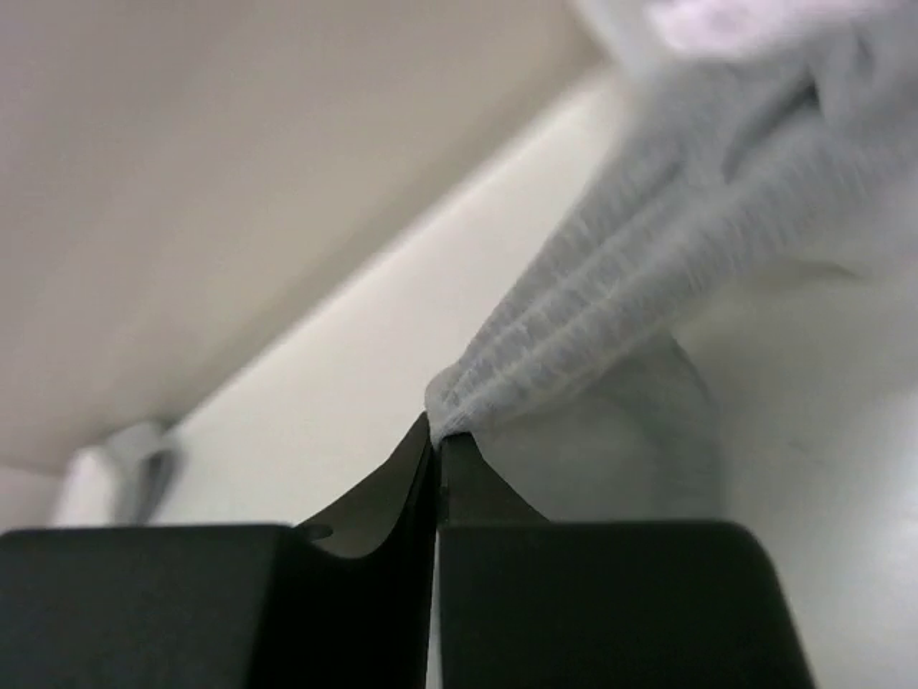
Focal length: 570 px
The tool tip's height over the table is 21.3 centimetres.
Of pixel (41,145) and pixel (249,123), pixel (249,123) is lower.
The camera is 31.8 centimetres above the table.
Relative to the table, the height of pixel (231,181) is 16.2 centimetres.
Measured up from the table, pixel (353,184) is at 7.8 centimetres.
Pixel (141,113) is 24.8 centimetres above the table.
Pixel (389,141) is 8.6 centimetres above the table.
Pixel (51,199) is 26.3 centimetres above the table.
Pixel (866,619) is 0.0 centimetres above the table.
